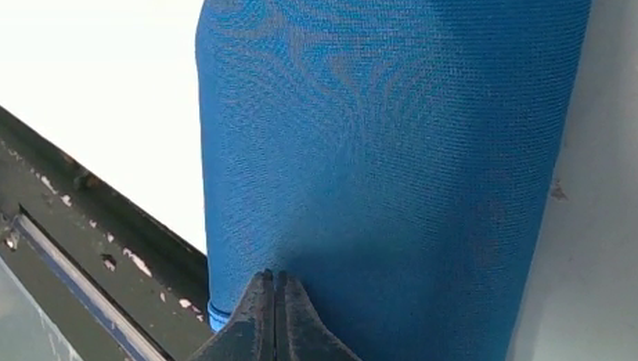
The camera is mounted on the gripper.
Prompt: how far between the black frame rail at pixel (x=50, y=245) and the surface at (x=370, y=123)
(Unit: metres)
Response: 0.302 m

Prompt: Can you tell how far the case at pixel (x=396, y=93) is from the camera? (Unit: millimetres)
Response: 106 mm

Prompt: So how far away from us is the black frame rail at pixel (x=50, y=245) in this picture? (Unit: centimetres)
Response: 35.4 cm

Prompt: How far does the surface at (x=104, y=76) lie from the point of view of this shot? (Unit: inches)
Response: 9.1 in

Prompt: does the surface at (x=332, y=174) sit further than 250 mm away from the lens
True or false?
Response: false

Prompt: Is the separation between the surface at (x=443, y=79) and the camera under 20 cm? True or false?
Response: true

